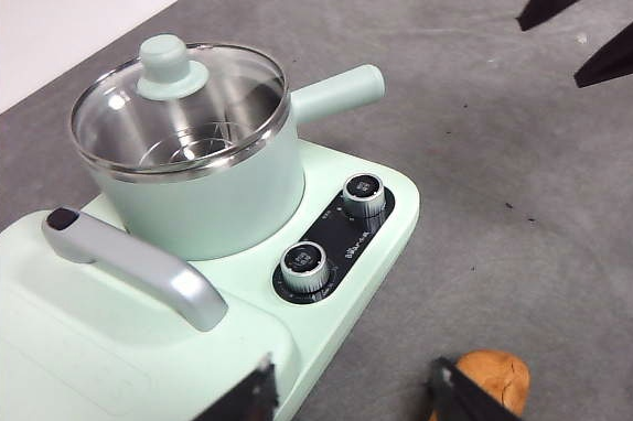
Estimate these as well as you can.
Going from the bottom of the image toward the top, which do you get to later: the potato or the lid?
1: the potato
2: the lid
2
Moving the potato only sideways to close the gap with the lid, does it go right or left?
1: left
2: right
1
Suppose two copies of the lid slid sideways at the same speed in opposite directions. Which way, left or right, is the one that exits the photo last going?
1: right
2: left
1
